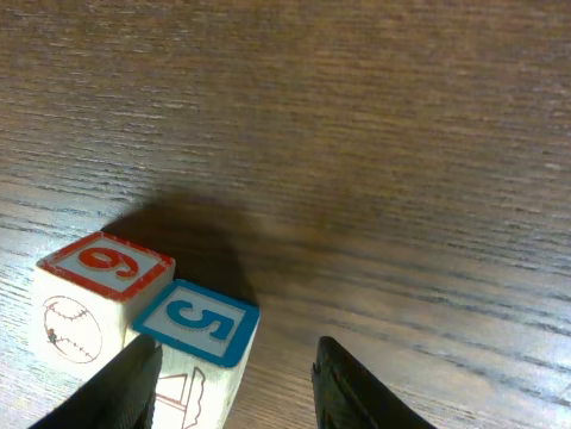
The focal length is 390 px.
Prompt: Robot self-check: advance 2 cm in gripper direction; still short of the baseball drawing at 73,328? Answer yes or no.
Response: no

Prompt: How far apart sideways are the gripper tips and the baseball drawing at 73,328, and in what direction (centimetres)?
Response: 4.3 cm to the left, approximately.

